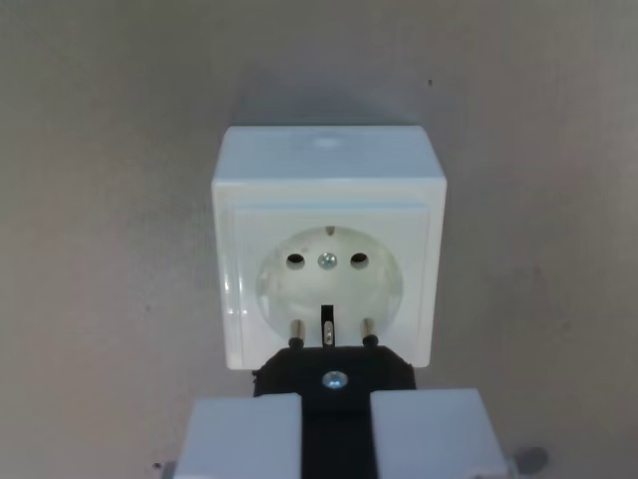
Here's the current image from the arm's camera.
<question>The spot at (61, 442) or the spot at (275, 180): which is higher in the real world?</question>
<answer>The spot at (275, 180) is higher.</answer>
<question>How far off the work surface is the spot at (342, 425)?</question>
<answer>It's 111 millimetres up.</answer>
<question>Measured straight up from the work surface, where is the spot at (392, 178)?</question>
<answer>It's 45 millimetres up.</answer>
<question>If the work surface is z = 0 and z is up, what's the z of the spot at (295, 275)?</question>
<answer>It's 34 millimetres up.</answer>
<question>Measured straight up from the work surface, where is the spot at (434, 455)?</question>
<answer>It's 121 millimetres up.</answer>
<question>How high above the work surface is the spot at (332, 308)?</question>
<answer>Its height is 36 millimetres.</answer>
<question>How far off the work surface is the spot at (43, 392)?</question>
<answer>Its height is 0 millimetres.</answer>
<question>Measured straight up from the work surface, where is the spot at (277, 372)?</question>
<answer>It's 97 millimetres up.</answer>
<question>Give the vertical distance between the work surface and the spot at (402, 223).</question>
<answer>Its height is 50 millimetres.</answer>
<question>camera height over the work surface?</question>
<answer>It's 192 millimetres up.</answer>
